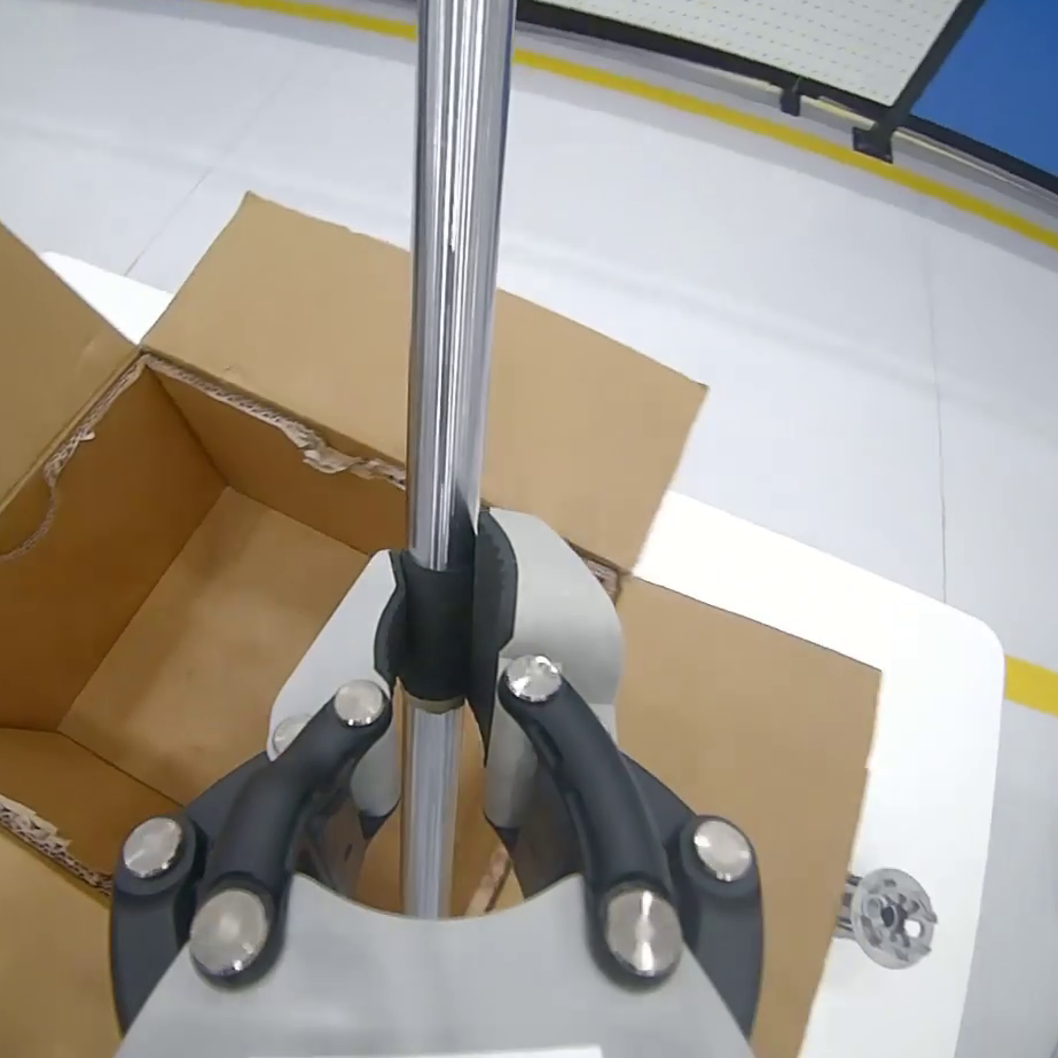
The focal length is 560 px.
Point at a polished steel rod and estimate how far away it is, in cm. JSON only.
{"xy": [456, 269], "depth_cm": 11.1}
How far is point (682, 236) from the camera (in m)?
1.522
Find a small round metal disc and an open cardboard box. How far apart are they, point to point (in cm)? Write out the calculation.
Small round metal disc: at (885, 917), depth ~ 32.8 cm
Open cardboard box: at (123, 565), depth ~ 38.4 cm
Difference in the image plane ~ 54.4 cm
Depth difference = 38.4 - 32.8 = 5.6 cm
Total distance = sqrt(difference in the image plane**2 + depth difference**2) = sqrt(54.4**2 + 5.6**2) = 54.7 cm
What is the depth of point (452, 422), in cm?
12.1
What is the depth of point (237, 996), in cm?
6.3
